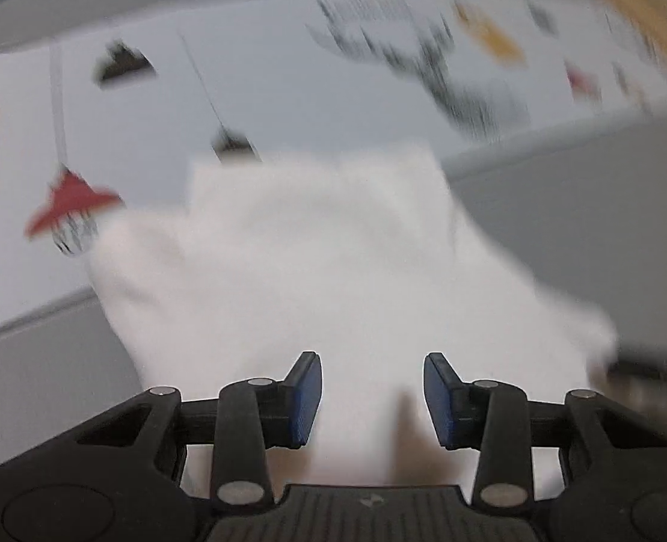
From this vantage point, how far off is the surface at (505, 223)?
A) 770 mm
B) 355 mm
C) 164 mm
B) 355 mm

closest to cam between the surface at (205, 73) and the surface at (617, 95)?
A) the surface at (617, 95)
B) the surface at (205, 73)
B) the surface at (205, 73)

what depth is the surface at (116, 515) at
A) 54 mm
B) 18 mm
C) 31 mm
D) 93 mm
A) 54 mm

